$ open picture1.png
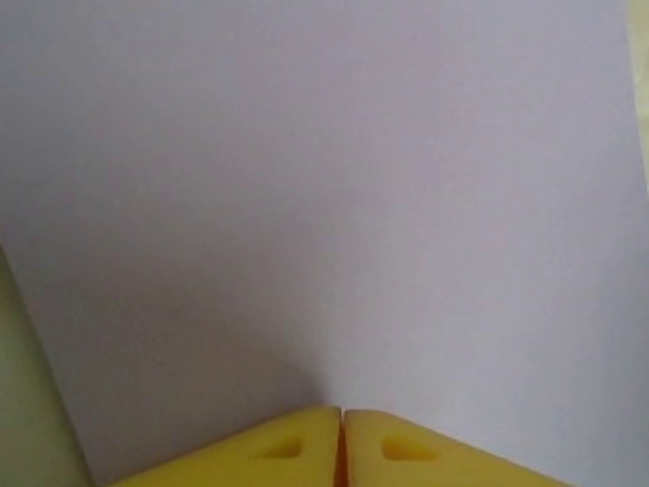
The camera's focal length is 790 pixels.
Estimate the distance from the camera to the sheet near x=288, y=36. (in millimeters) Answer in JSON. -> {"estimate_mm": 85}
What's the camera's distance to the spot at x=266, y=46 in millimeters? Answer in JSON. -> {"estimate_mm": 84}
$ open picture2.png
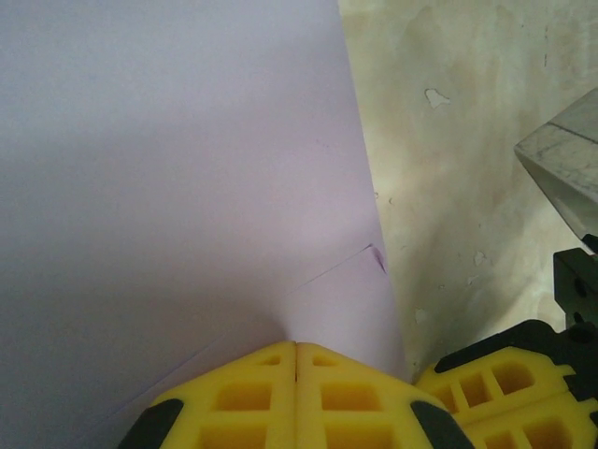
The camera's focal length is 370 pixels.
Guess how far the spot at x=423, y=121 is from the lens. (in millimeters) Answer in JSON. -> {"estimate_mm": 128}
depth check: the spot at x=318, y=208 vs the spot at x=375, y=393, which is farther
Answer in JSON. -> {"estimate": "spot at x=318, y=208"}
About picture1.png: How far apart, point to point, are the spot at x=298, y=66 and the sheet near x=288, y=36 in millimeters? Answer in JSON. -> {"estimate_mm": 4}
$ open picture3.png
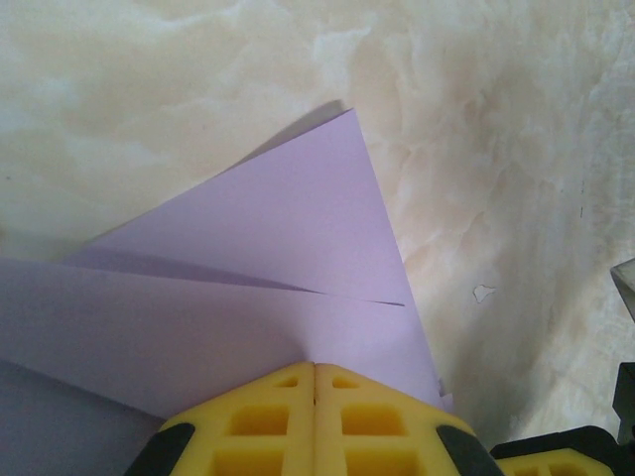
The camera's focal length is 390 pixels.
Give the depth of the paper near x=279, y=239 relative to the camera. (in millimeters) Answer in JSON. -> {"estimate_mm": 88}
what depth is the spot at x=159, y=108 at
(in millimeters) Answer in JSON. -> {"estimate_mm": 70}
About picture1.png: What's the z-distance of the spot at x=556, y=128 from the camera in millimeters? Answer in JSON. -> {"estimate_mm": 116}
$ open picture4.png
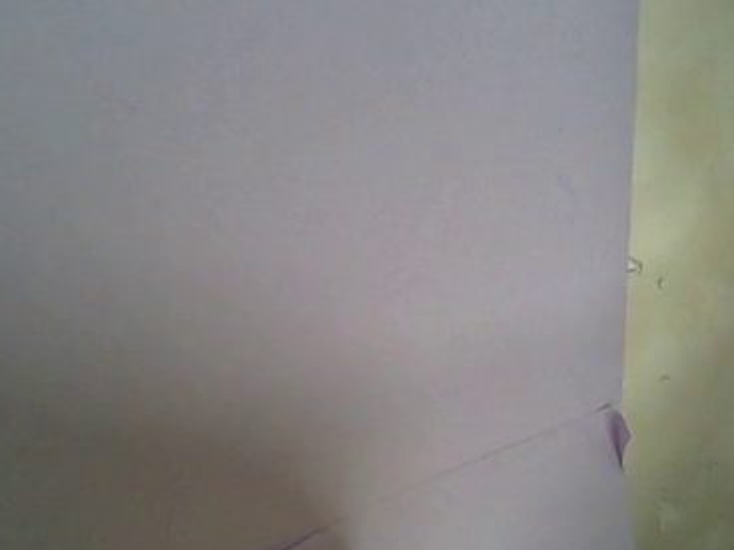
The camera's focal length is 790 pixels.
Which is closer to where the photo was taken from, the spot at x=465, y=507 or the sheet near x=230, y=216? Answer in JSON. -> {"estimate": "sheet near x=230, y=216"}
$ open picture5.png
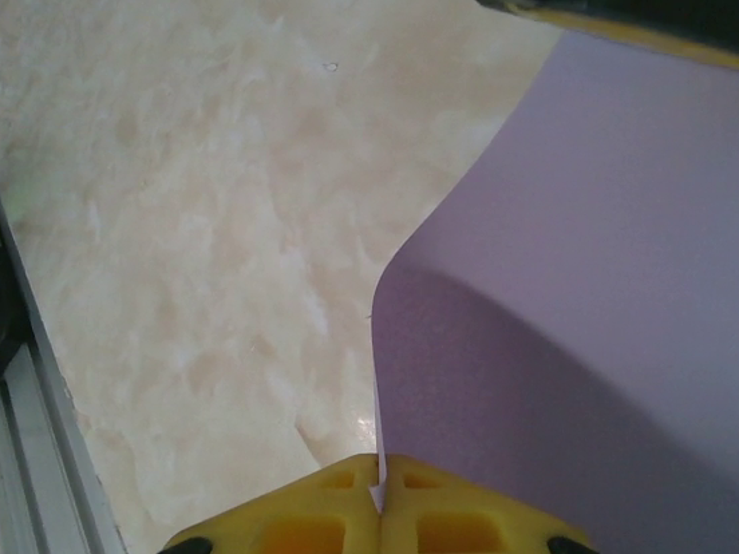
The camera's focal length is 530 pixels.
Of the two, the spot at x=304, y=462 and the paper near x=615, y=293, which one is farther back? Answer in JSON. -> {"estimate": "spot at x=304, y=462"}
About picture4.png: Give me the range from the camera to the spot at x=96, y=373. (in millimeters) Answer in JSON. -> {"estimate_mm": 64}
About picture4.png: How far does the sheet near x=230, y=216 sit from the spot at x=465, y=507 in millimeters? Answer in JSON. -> {"estimate_mm": 52}
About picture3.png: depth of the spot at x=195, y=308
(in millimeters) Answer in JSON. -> {"estimate_mm": 76}
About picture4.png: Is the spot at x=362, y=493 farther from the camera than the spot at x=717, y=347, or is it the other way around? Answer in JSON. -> {"estimate": "spot at x=717, y=347"}
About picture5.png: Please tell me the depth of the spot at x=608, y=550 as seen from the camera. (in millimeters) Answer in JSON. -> {"estimate_mm": 101}
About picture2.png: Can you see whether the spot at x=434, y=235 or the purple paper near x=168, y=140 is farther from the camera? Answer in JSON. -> {"estimate": "spot at x=434, y=235"}
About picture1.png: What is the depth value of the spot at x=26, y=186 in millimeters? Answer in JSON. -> {"estimate_mm": 72}
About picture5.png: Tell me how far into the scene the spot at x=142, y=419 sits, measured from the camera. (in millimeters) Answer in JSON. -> {"estimate_mm": 195}
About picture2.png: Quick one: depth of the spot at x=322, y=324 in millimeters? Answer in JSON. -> {"estimate_mm": 104}
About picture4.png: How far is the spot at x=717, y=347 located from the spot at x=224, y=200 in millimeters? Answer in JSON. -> {"estimate_mm": 109}
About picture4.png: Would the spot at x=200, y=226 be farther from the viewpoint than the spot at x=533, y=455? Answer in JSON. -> {"estimate": false}
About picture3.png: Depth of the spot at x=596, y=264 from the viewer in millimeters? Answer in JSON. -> {"estimate_mm": 240}
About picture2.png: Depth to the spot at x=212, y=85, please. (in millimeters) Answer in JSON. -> {"estimate_mm": 79}
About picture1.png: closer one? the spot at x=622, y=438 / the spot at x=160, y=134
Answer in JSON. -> {"estimate": "spot at x=160, y=134"}
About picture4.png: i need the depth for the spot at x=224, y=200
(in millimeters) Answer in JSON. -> {"estimate_mm": 69}
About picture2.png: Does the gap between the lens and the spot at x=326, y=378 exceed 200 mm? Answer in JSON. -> {"estimate": false}
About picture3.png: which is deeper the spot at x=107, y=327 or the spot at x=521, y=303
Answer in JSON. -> {"estimate": "spot at x=521, y=303"}
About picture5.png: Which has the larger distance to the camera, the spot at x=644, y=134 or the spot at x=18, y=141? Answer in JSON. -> {"estimate": "spot at x=18, y=141"}
